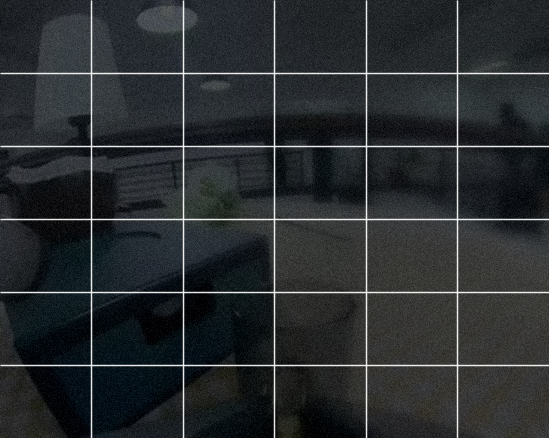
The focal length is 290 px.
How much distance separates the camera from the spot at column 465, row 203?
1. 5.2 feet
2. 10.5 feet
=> 2. 10.5 feet
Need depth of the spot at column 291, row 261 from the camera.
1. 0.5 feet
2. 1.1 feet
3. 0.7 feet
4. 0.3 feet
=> 2. 1.1 feet
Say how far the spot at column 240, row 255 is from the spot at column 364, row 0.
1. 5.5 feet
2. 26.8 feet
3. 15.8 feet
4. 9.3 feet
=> 3. 15.8 feet
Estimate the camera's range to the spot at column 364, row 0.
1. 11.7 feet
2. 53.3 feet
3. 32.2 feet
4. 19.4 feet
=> 1. 11.7 feet
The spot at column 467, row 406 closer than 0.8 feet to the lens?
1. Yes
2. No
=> 1. Yes
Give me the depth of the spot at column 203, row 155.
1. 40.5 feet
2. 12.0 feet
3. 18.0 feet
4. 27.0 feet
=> 3. 18.0 feet
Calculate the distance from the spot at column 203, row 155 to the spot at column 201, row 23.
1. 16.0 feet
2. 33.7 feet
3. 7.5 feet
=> 3. 7.5 feet
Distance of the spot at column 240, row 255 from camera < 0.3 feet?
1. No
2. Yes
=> 1. No
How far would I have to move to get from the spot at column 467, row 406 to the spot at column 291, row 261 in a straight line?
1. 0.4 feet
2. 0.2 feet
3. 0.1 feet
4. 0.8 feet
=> 4. 0.8 feet
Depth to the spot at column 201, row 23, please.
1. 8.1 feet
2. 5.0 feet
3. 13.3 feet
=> 3. 13.3 feet
